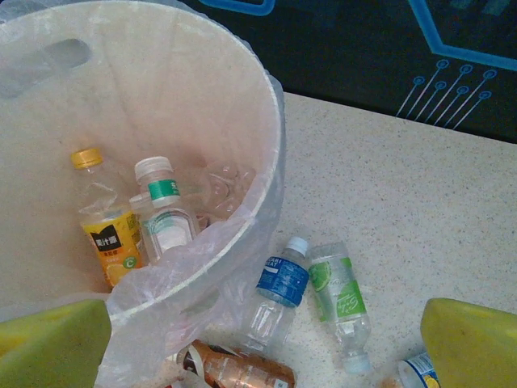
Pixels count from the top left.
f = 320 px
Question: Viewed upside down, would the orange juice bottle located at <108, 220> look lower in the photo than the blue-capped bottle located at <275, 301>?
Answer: yes

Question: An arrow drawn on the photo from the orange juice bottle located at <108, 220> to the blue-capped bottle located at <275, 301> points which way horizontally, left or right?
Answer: right

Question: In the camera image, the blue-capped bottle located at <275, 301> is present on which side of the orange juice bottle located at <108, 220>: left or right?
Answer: right

